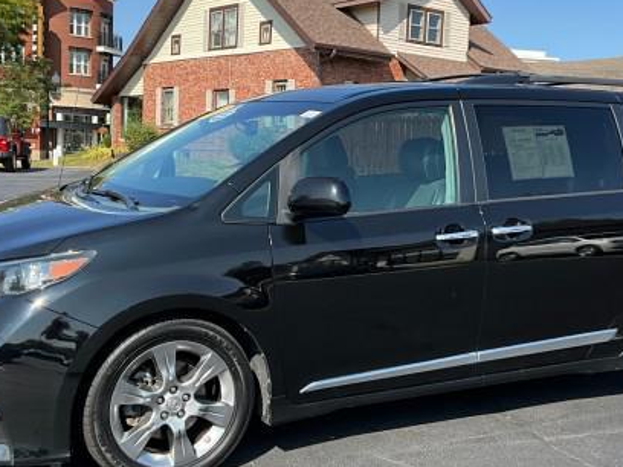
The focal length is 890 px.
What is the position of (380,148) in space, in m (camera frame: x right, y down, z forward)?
(0.35, -0.43, 4.53)

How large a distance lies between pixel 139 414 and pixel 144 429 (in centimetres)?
9

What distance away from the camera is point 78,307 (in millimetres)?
3701

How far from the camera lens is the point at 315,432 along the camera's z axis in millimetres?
4738

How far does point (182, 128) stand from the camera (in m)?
5.30

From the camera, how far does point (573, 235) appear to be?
4.88m

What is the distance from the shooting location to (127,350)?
382 cm

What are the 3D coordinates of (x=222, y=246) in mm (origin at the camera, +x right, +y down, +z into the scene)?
(-397, 58, 4003)

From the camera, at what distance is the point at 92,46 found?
6728 centimetres

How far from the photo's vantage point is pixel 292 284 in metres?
4.12

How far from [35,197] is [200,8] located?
99.3 feet

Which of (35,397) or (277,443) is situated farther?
(277,443)

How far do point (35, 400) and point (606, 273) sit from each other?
3158 mm

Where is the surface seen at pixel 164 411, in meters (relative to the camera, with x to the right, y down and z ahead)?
(-0.65, 0.79, 3.97)

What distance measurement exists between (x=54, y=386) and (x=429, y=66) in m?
28.2

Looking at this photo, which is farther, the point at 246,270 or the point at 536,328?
the point at 536,328

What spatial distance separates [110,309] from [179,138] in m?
1.61

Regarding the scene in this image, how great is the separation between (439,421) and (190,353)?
5.38ft

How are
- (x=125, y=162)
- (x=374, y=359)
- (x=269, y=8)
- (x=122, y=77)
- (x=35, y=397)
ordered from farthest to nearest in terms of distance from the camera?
(x=122, y=77) > (x=269, y=8) > (x=125, y=162) > (x=374, y=359) > (x=35, y=397)

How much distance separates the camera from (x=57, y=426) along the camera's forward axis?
3.74 m

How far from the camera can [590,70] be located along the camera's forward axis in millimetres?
55185

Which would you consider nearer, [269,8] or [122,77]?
[269,8]

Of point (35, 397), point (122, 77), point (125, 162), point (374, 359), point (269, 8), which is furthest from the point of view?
point (122, 77)
